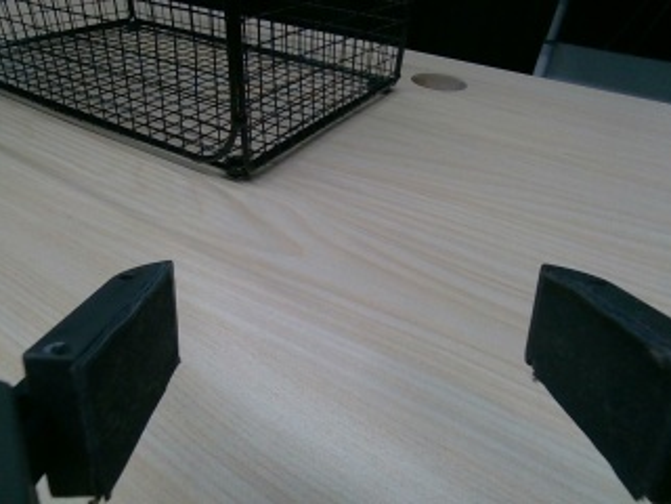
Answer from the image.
[request] What's the camera depth reading for the spot at 565,53 (mm)? Tell me briefly.
[reply] 1649 millimeters from the camera.
[request] What's the camera depth reading for the spot at 183,326 (mm)? Tell me briefly.
[reply] 166 millimeters from the camera.
[request] What's the camera depth reading for the spot at 120,93 (mm)? Tell me briefly.
[reply] 337 millimeters from the camera.
[request] What's the camera depth reading for the spot at 321,223 (mm)? Tell me briefly.
[reply] 225 millimeters from the camera.
